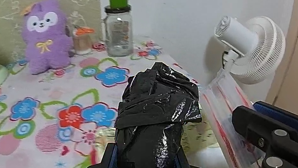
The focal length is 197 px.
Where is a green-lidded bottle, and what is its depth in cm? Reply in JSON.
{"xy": [119, 29], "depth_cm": 50.7}
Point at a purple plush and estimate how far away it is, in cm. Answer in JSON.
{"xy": [45, 38], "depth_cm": 46.5}
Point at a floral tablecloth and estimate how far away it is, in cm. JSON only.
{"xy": [39, 118], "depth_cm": 35.1}
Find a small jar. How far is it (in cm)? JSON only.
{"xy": [83, 41], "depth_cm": 55.3}
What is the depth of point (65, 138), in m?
0.312
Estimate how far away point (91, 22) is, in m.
0.606
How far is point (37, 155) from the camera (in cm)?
28.1
